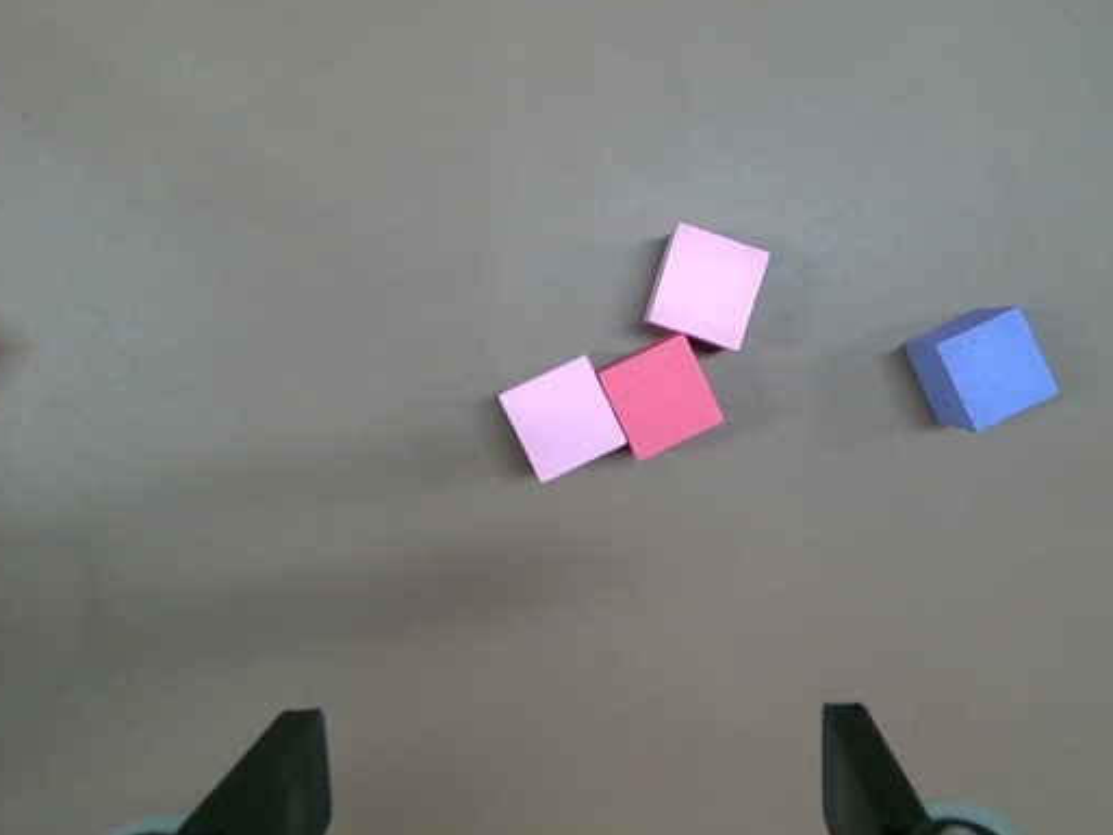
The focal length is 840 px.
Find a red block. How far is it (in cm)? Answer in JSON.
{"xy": [662, 397], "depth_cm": 51.4}
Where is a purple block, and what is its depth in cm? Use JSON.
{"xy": [981, 367], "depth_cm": 51.8}
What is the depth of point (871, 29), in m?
0.557
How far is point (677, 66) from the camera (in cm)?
55.5
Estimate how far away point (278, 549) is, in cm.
57.5
